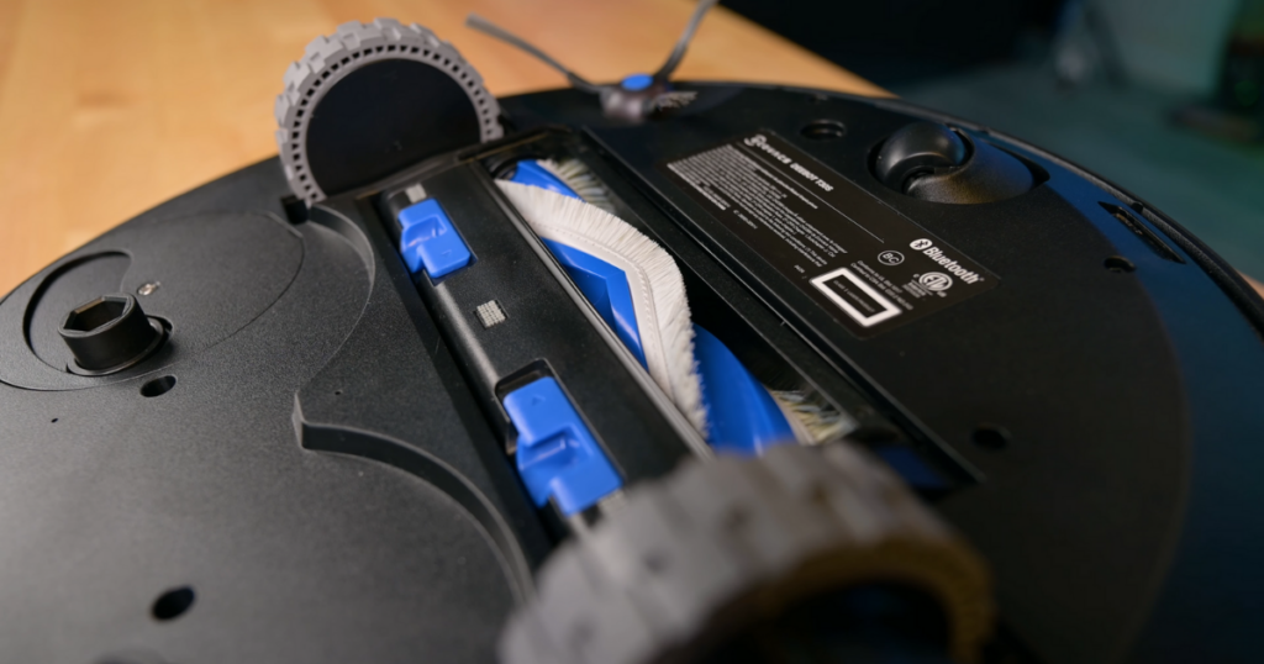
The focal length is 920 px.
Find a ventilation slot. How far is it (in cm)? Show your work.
Position in the image: (1143, 233)
Edge pixels: (1099, 203), (1181, 263)
Apparent size = √((1181 - 1099)² + (263 - 203)²) = 102 px
Actual size ≈ 3.1 cm
Distance = focal length · actual size / apparent size = 920 · 3.1 / 102 = 28.0 cm
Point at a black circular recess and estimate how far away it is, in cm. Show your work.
Position in the image: (385, 122)
Edge pixels: (307, 153), (465, 93)
Apparent size = √((465 - 307)² + (153 - 93)²) = 169 px
Actual size ≈ 6.1 cm
Distance = focal length · actual size / apparent size = 920 · 6.1 / 169 = 33.2 cm
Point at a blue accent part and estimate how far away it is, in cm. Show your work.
Position in the image: (558, 449)
Edge pixels: (523, 386), (589, 506)
Apparent size = √((589 - 523)² + (506 - 386)²) = 137 px
Actual size ≈ 3.4 cm
Distance = focal length · actual size / apparent size = 920 · 3.4 / 137 = 22.8 cm
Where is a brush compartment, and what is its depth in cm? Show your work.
Position in the image: (751, 322)
Edge pixels: (520, 137), (948, 490)
Apparent size = √((948 - 520)² + (490 - 137)²) = 555 px
Actual size ≈ 15.6 cm
Distance = focal length · actual size / apparent size = 920 · 15.6 / 555 = 25.9 cm
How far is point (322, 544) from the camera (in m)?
0.222
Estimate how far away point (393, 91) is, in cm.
32.5
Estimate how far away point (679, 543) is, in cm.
15.1
